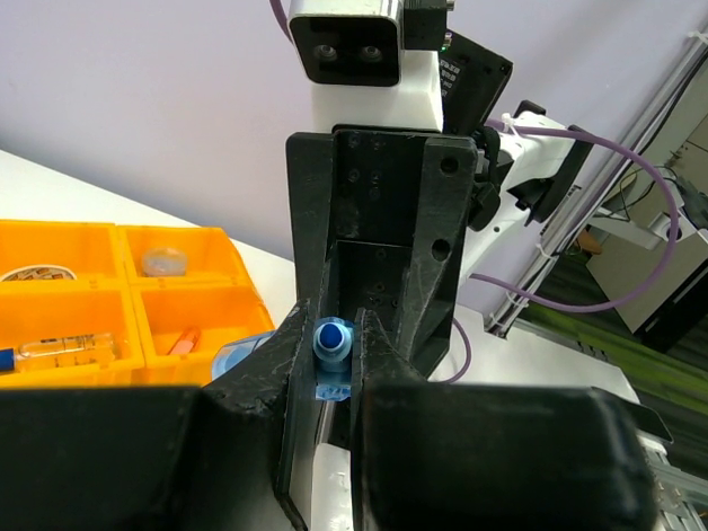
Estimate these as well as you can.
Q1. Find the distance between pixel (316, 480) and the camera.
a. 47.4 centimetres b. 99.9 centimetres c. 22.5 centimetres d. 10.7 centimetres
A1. a.

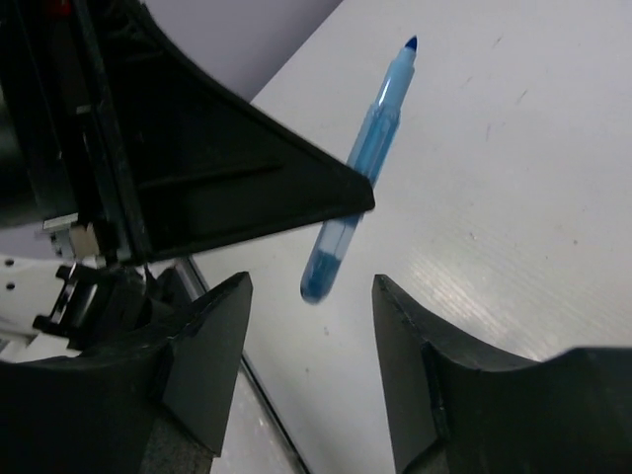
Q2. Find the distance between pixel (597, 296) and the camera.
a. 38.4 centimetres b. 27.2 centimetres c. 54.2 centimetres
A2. b.

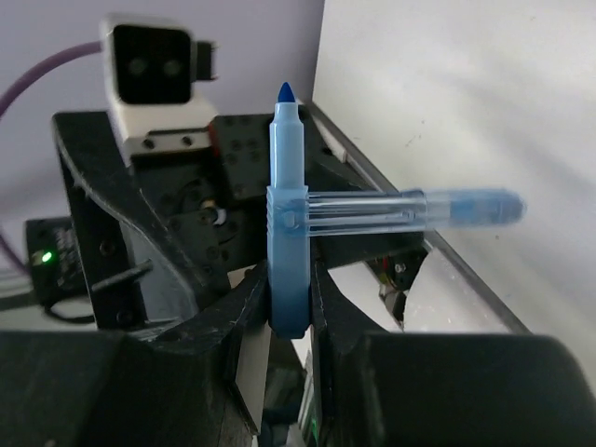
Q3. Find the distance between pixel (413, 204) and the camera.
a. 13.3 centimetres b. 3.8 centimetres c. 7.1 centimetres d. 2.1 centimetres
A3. a.

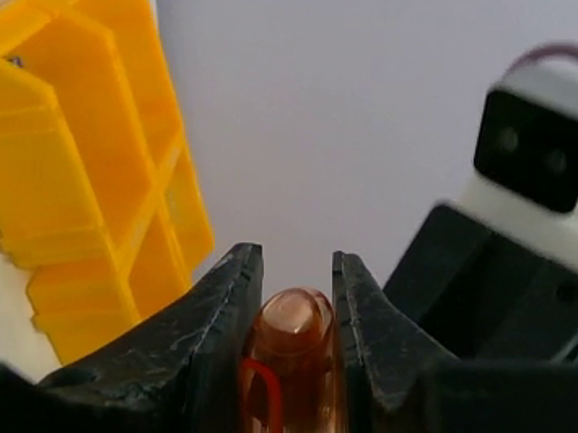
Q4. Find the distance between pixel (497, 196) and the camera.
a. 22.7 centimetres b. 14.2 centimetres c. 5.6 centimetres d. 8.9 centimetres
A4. a.

